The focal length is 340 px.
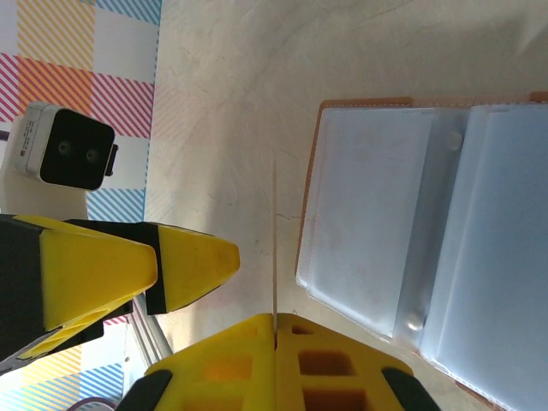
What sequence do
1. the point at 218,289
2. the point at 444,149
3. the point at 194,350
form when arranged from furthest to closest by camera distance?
1. the point at 218,289
2. the point at 444,149
3. the point at 194,350

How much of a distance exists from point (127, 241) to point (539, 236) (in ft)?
0.45

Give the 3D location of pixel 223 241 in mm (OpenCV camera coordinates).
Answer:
(-29, 21, 209)

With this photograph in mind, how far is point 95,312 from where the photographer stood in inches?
4.80

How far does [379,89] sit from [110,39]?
469 mm

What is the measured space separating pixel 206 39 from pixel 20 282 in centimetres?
28.3

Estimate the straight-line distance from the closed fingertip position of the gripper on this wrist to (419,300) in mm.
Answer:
68

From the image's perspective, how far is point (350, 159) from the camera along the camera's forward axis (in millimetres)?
158

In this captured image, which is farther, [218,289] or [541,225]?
[218,289]

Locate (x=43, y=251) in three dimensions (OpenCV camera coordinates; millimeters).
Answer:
(-77, 15, 113)

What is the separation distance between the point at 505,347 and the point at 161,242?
0.19 meters

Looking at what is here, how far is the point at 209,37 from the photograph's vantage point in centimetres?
32.1

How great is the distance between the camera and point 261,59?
0.797 feet

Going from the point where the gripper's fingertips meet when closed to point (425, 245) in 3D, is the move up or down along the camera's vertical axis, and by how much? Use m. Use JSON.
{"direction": "up", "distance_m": 0.020}

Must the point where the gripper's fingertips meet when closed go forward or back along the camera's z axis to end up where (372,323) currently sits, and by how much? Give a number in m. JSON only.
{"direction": "forward", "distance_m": 0.053}

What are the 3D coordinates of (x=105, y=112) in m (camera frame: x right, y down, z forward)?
(-0.248, -0.142, 0.505)

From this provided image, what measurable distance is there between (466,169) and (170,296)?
0.590 ft

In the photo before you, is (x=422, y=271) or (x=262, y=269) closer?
(x=422, y=271)

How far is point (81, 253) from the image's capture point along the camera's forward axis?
11.8 centimetres

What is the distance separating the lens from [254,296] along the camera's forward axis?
0.25 meters

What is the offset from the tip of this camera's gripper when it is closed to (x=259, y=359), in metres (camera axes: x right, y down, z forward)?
(-0.004, -0.004, -0.025)

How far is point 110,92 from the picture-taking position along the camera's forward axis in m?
0.50

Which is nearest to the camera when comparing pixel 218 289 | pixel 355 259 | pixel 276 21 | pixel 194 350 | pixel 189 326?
pixel 194 350

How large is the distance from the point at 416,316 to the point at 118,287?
0.373ft

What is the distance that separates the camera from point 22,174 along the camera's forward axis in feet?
0.60

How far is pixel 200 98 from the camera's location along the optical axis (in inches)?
13.19

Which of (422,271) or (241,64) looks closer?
(422,271)
